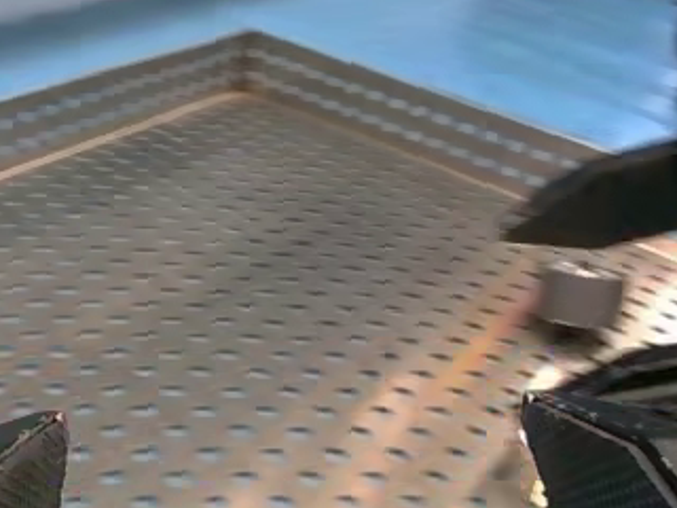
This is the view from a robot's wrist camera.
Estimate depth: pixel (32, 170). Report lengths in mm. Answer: Pixel (32, 170) sits about 459 mm away.
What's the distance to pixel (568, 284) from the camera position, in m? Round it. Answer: Roughly 0.38 m.
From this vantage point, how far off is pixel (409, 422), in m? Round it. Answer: The camera is 0.34 m from pixel (409, 422).
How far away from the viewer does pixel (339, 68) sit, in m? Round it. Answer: Roughly 0.58 m.
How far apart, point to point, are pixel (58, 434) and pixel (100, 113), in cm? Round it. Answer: The distance is about 45 cm.
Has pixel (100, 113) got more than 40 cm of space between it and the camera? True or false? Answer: true
